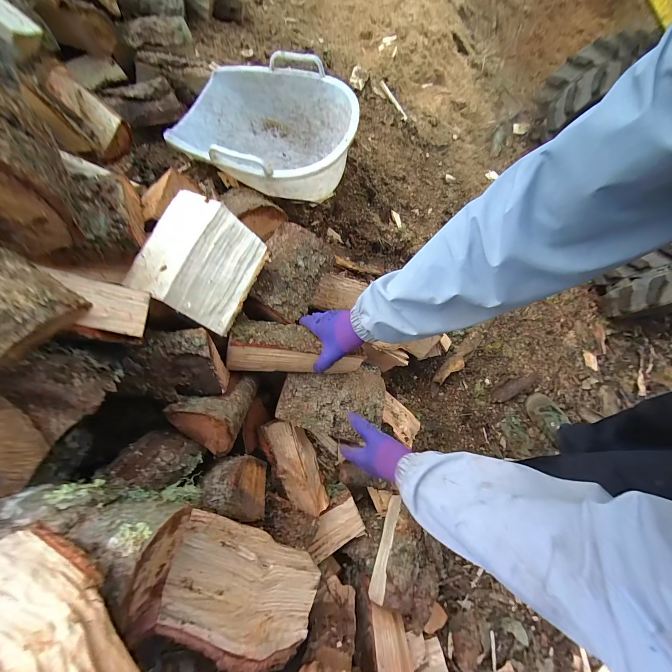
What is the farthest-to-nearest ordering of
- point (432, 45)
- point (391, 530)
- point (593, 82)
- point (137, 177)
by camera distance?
1. point (432, 45)
2. point (593, 82)
3. point (137, 177)
4. point (391, 530)

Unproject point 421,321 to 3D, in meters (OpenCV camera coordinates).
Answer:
(0.117, -0.020, 0.398)

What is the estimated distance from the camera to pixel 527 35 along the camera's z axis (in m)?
1.646

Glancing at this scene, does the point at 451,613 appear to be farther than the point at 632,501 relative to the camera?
Yes

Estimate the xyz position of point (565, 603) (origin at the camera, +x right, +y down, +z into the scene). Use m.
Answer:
(0.183, 0.213, 0.233)

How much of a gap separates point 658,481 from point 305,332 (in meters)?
0.549

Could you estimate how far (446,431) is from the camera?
91.3cm

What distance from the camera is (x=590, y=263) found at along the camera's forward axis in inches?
11.22

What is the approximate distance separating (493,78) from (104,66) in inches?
72.28

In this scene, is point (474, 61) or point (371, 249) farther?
point (474, 61)

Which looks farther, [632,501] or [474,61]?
[474,61]

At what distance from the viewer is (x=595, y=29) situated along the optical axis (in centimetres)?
175.3

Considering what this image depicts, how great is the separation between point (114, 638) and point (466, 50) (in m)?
2.376

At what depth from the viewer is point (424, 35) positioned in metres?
1.429

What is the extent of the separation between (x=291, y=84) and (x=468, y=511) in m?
1.109

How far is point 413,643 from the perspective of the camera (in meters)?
0.670

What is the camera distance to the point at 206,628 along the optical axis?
1.021 ft

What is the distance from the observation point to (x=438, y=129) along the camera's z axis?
1.341 metres

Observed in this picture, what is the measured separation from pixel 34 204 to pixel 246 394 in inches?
13.70

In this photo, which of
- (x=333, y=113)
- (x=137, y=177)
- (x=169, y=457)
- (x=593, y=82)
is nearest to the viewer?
(x=169, y=457)

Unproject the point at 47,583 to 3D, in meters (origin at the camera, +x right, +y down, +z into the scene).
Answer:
(-0.204, 0.175, 0.207)

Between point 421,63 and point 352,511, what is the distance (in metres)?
1.871

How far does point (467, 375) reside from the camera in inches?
39.98
